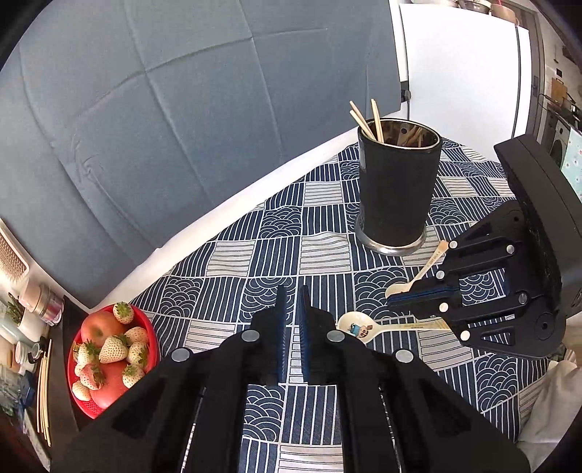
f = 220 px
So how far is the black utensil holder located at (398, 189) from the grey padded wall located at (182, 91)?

36 centimetres.

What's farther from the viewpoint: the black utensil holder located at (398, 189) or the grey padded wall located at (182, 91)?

The grey padded wall.

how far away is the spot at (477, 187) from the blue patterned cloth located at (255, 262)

49 centimetres.

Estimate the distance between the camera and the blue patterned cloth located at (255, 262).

34 centimetres.

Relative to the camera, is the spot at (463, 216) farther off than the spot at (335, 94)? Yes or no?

No.

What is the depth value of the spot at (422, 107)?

68 centimetres.

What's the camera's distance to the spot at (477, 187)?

35 centimetres.

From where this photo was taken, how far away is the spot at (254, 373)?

7 centimetres.

